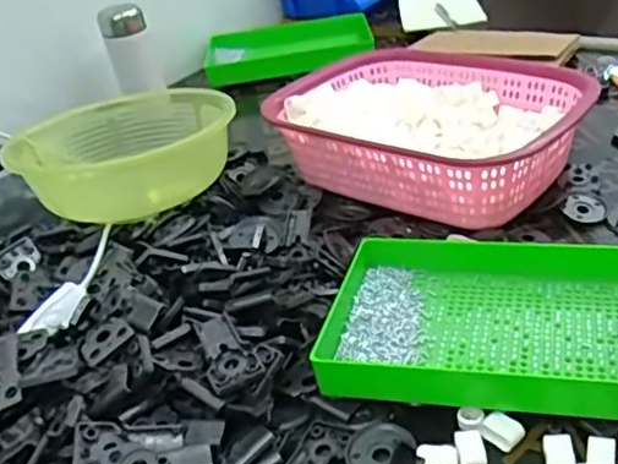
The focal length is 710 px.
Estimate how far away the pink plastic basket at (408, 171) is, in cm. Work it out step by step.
Edges: (260, 109), (572, 148)
True size ≈ 31.7 cm
Size in the image = √((572 - 260)² + (148 - 109)²) = 314 px
Distance = focal length · true size / size in the image = 710 · 31.7 / 314 = 71.7 cm
